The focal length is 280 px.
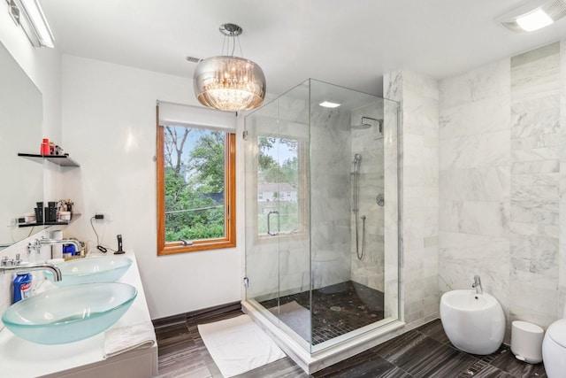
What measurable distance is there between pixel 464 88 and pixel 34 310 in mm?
3619

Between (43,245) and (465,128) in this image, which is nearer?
(43,245)

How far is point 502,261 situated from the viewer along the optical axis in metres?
2.51

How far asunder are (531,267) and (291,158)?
2274 mm

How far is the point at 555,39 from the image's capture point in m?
2.17

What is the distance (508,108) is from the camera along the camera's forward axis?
8.10 ft

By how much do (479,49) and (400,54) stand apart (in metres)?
0.63

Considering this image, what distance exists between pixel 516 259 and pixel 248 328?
2536 mm

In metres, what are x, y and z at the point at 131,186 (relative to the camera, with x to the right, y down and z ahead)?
(-1.45, -0.03, 2.65)

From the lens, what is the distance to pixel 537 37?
7.02ft

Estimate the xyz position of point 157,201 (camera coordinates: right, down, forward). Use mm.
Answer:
(-1257, 124, 2779)

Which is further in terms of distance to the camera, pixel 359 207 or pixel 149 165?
pixel 359 207

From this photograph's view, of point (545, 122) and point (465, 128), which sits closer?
point (545, 122)

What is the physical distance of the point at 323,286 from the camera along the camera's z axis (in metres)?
2.95

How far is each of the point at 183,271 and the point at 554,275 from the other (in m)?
3.29

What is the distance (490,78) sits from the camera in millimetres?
2588

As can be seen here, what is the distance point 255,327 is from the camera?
2793 mm

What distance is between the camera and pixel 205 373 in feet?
6.86

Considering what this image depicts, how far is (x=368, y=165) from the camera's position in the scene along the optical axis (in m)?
3.13

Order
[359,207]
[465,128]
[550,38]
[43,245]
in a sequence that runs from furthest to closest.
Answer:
[359,207] → [465,128] → [550,38] → [43,245]

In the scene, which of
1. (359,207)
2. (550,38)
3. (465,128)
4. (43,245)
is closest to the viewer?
(43,245)

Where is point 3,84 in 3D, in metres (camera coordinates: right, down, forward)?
(-1.24, -0.46, 1.23)

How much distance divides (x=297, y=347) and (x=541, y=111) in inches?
110
